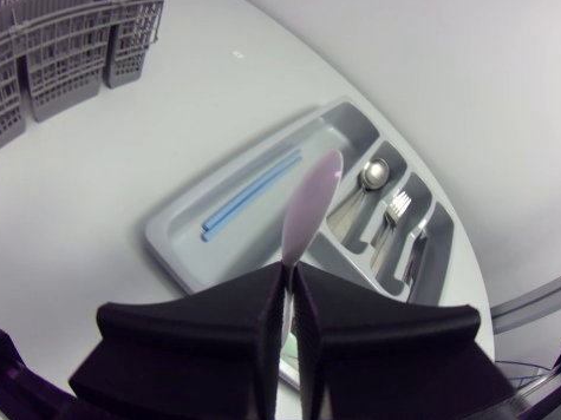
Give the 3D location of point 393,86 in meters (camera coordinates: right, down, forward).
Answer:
(0.267, -0.291, 0.548)

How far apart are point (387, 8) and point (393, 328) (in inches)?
26.02

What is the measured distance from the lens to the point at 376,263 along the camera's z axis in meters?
0.316

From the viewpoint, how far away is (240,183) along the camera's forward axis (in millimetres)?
271

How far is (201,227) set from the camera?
23.4cm

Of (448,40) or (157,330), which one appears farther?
(448,40)

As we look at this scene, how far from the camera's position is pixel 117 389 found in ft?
0.112

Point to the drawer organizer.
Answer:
[168,238]

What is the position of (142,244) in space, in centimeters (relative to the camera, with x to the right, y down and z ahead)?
(-11.5, 3.0, 20.1)

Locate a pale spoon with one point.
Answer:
(306, 199)

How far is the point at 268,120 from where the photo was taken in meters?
0.356

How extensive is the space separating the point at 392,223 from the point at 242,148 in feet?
0.780

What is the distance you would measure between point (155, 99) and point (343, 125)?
28.5 cm

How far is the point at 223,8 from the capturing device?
0.485 m

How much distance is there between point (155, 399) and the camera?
0.113 ft

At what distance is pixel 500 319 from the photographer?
0.426m

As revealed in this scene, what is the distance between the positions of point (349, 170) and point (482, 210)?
1.727 feet

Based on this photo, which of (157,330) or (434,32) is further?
(434,32)

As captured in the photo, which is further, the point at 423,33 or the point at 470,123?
the point at 470,123
